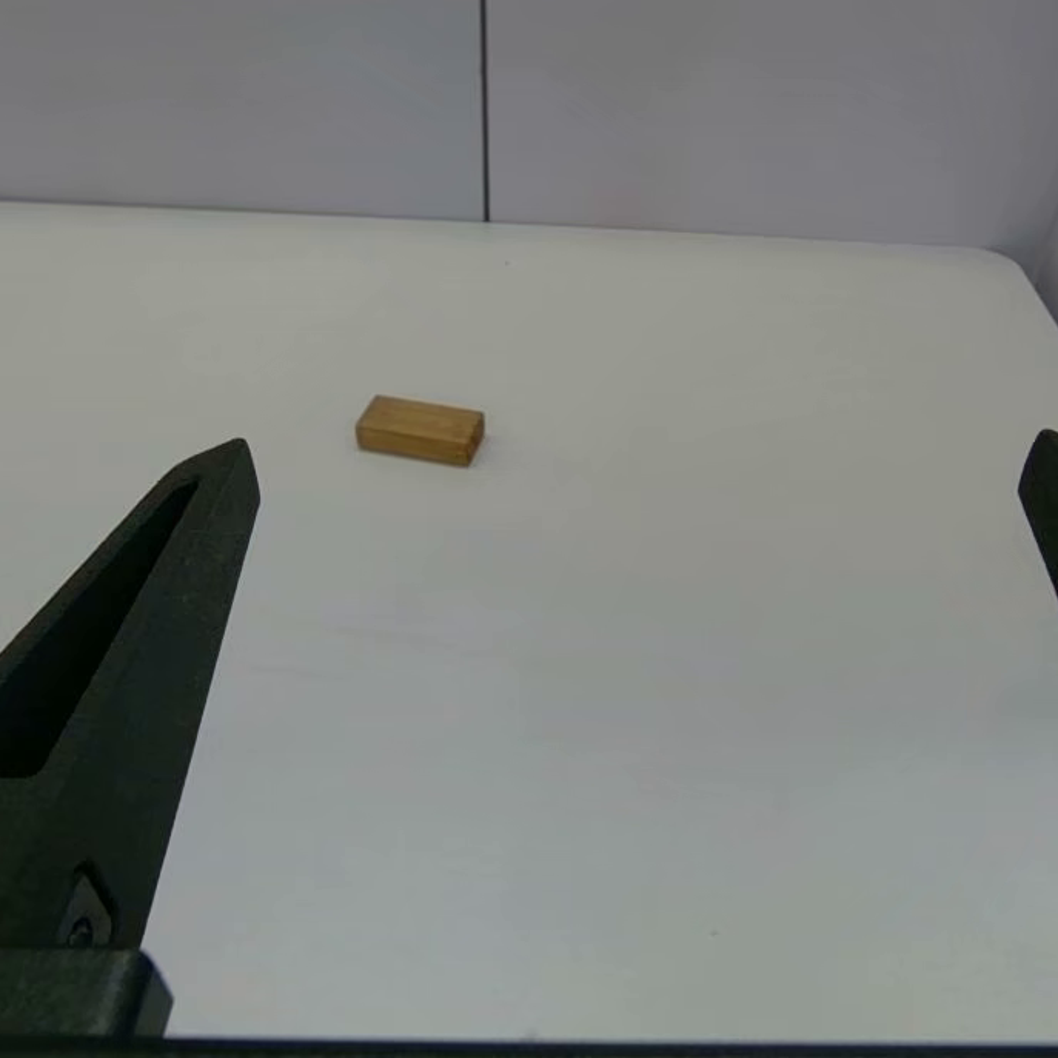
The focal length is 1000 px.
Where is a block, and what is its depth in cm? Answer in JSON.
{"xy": [408, 428], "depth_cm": 48.3}
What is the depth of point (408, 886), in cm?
31.8
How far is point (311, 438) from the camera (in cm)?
50.0
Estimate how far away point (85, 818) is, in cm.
7.7
